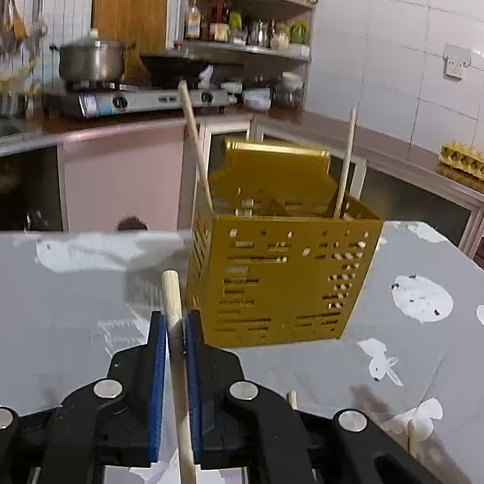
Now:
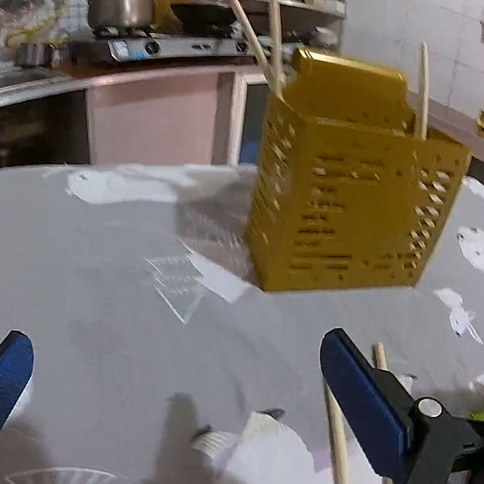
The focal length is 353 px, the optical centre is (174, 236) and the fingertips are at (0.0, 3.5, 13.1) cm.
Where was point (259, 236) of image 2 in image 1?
[192, 302]
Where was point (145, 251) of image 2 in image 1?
[98, 315]
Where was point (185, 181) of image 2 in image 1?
[135, 251]
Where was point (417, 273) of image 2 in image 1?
[339, 328]
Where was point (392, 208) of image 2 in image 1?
[304, 279]
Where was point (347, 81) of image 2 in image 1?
[270, 165]
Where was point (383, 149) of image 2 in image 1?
[290, 233]
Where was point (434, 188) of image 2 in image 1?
[346, 258]
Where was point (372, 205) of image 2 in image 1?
[284, 278]
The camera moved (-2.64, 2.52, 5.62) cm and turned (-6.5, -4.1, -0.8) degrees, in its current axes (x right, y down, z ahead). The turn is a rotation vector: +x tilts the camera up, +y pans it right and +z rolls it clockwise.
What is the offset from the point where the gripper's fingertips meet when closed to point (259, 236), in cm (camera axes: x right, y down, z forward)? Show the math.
In image 1: (192, 302)
Lens distortion: small
Without the rotation = (192, 302) rotated by (6.5, 4.1, 0.8) degrees = (216, 262)
Shift in x = 216 − 259 = -43 px
Pixels from centre = 216 − 174 = 42 px
Depth = (focal length × move right − pixels from centre × move ahead) / shift = (353 × (-2.64) − 42 × 5.62) / (-43) = (-931.92 − 236.04) / (-43) = -1167.96 / (-43) = 27.2 cm
Right of the camera ≈ 6.7 cm
Down from the camera ≈ 0.1 cm
From the fingertips = (right, down, depth) − fingertips = (6.7, 0.1, 27.2) − (0.0, 3.5, 13.1) = (6.7, -3.4, 14.1) cm
Between the fingers? no
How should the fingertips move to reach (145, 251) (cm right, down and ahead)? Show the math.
In image 1: (98, 315)
Lens distortion: too large to triangulate
Depth by eye ≈ 27.5 cm
Right of the camera = (x − centre x) × depth / focal length = (145 − 174) × 27.5 / 353 = -2.3 cm
Down from the camera = (y − centre y) × depth / focal length = (251 − 236) × 27.5 / 353 = 1.2 cm
From the fingertips = (right, down, depth) − fingertips = (-2.3, 1.2, 27.5) − (0.0, 3.5, 13.1) = (-2.3, -2.3, 14.4) cm
Between the fingers? no
